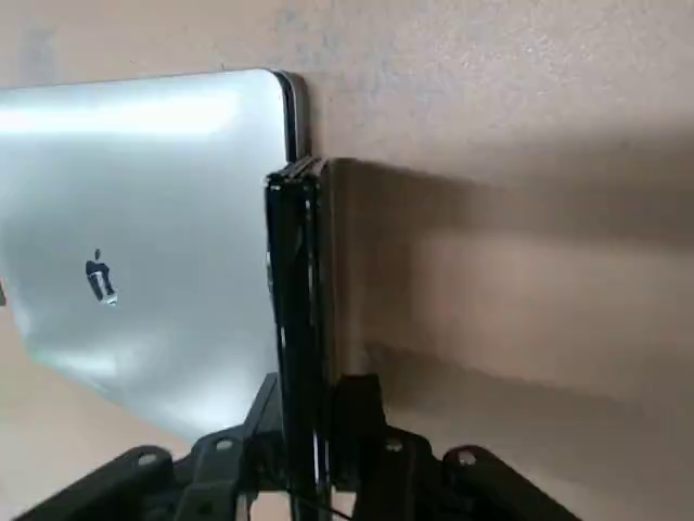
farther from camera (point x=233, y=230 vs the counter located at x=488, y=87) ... point x=233, y=230
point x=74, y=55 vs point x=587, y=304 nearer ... point x=587, y=304
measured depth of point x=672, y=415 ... 13 cm
